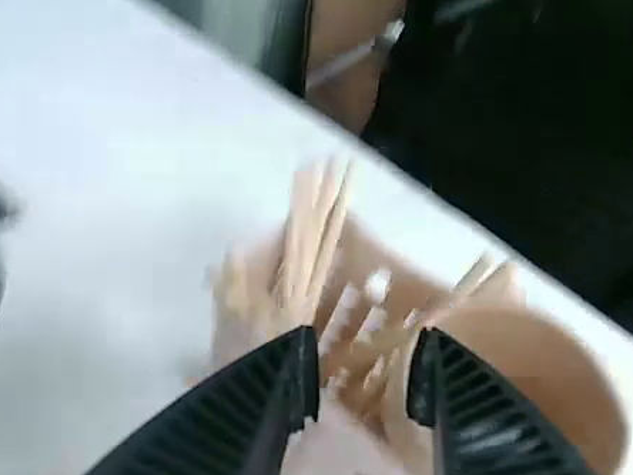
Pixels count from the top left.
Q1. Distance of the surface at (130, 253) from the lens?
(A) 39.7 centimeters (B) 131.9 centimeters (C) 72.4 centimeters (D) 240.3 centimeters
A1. (A)

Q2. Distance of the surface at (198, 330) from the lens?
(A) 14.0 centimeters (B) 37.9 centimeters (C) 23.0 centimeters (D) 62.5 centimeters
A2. (B)

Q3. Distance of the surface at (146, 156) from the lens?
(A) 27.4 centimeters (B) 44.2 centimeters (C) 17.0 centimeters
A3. (B)

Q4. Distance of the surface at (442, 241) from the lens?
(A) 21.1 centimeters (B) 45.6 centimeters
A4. (B)

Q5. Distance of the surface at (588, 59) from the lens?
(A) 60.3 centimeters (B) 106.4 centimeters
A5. (A)

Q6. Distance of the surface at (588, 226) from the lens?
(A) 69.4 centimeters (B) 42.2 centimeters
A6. (A)

